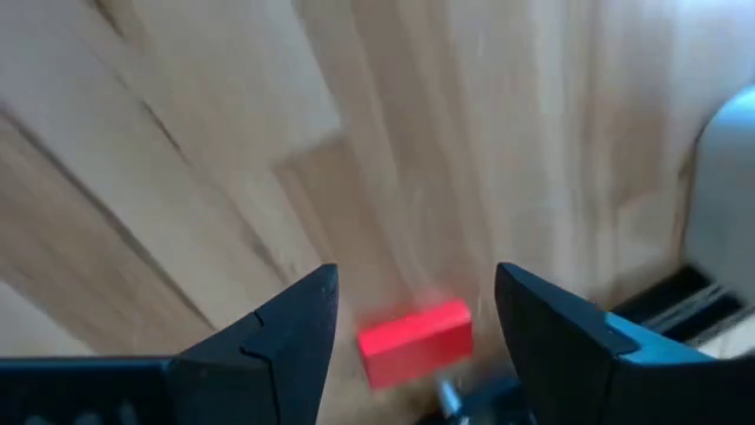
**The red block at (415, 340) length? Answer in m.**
Approx. 0.061 m

